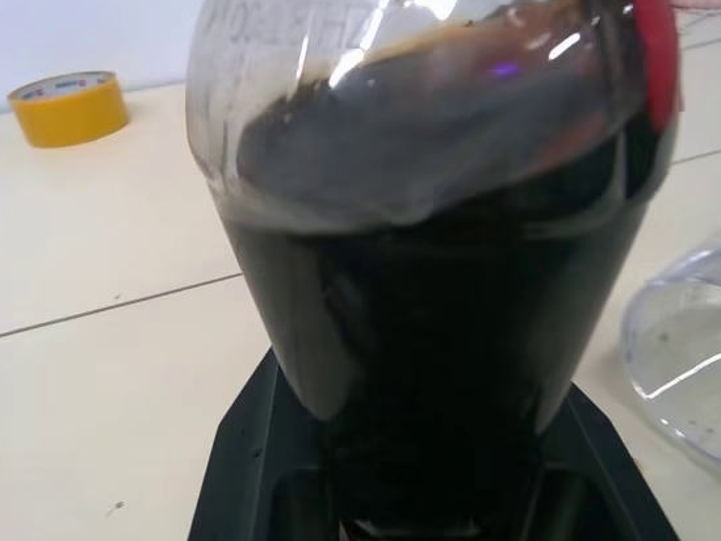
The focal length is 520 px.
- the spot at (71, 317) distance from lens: 0.230 metres
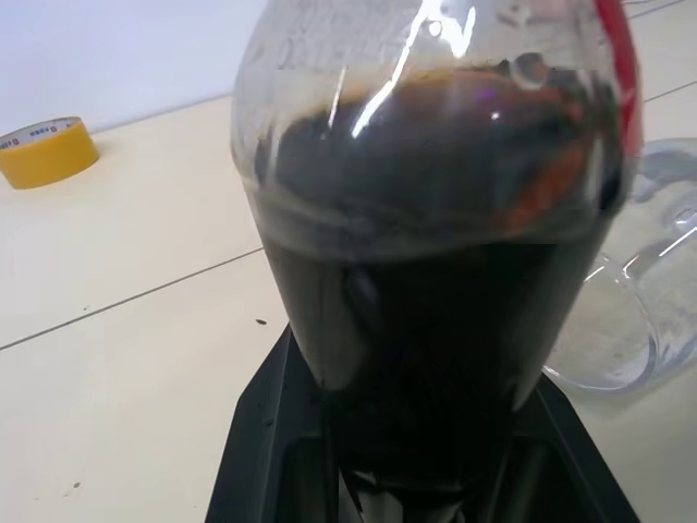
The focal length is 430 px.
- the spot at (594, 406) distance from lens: 0.139 metres
